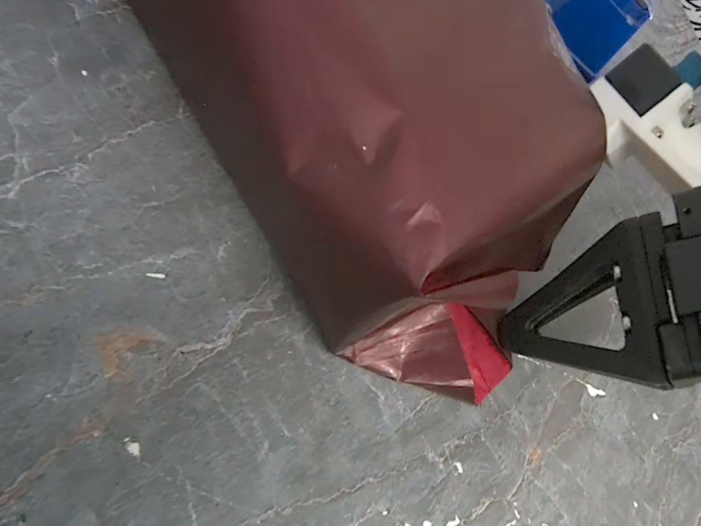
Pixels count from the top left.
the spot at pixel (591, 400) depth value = 31 cm
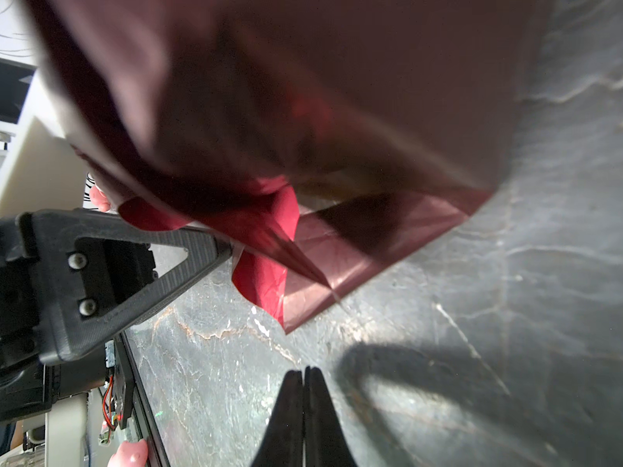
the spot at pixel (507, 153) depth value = 7 cm
